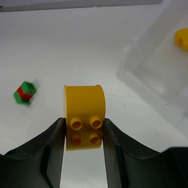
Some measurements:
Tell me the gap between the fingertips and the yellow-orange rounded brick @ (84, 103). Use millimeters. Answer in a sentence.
From the fingertips, the distance to the yellow-orange rounded brick @ (84, 103) comes to 26 millimeters.
